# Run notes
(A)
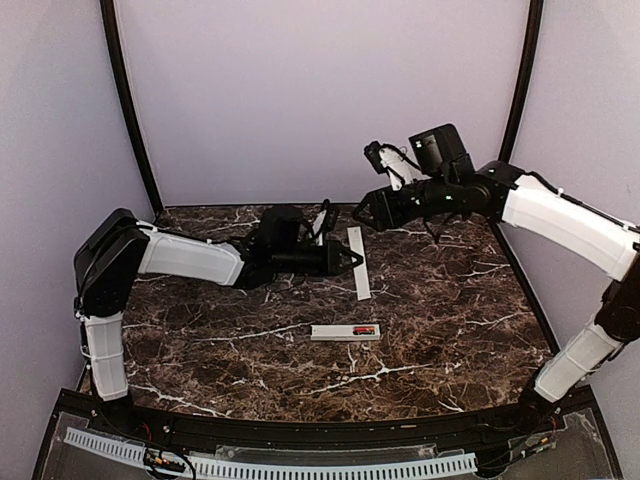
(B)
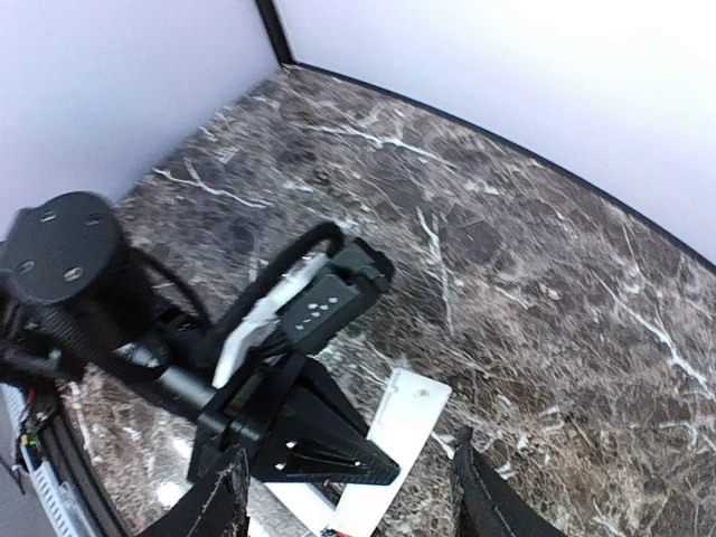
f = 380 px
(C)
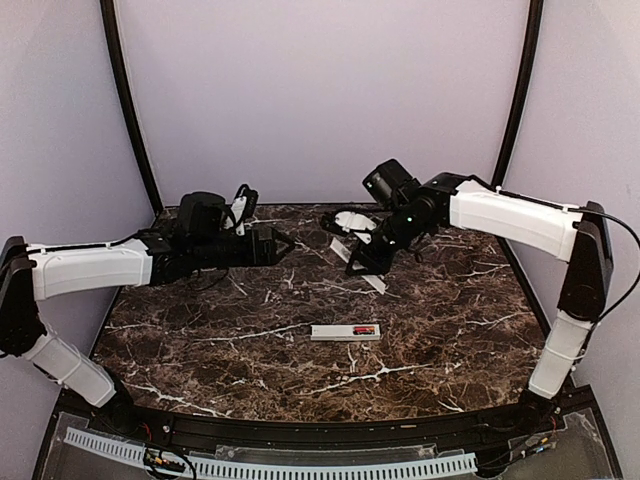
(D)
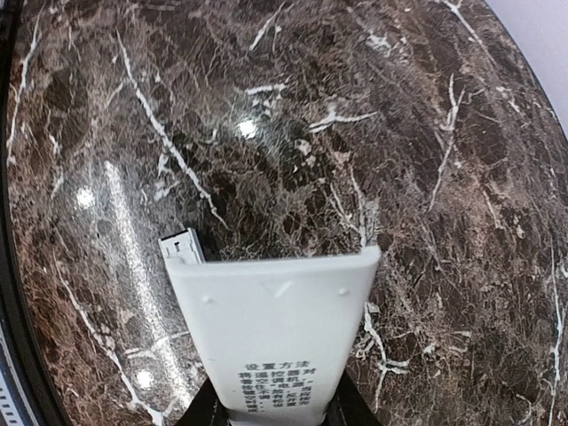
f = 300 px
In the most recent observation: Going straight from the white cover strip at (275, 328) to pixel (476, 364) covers 31 cm.
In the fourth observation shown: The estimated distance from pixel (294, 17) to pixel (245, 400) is 35 cm.
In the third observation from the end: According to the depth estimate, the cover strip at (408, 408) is 19 cm from the camera.
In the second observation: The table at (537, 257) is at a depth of 41 cm.
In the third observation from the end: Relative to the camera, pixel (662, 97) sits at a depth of 29 cm.
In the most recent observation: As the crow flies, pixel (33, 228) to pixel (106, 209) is 10 cm.
